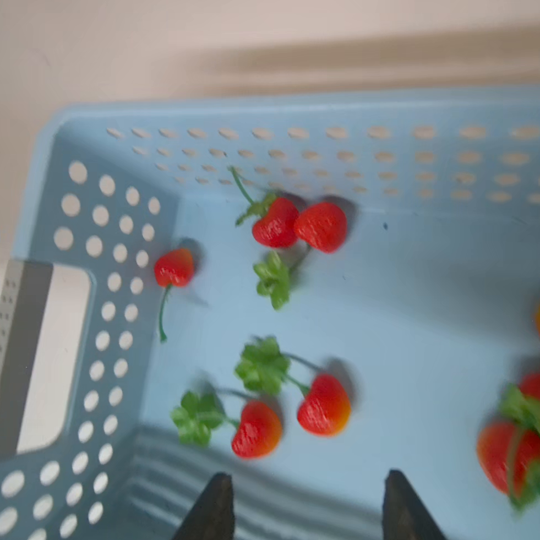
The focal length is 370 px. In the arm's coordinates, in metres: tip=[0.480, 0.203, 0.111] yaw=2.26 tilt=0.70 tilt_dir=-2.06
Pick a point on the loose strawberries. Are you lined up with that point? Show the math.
Loose strawberries: pixel (323, 407)
Where the gripper would land if lowered vertically: (354, 431)
Gap right in the image ≈ -0.012 m
Gap up in the image ≈ 0.012 m
Image right, in the arm's axes = (cos(yaw), sin(yaw)) = (cos(2.26), sin(2.26)) = (-0.636, 0.772)
Image up, in the arm's axes = (-sin(yaw), cos(yaw)) = (-0.772, -0.636)
Move = gap right × image right + gap up × image up = -0.012 × (-0.636, 0.772) + 0.012 × (-0.772, -0.636) = (-0.002, -0.017) m
Goal = tip + move = (0.480, 0.203) + (-0.002, -0.017) = (0.478, 0.186) m
Distance to move = √((-0.002)² + (-0.017)²) = 0.017 m
Lined up (within 0.02 m)? 0.017 < 0.02, so yes
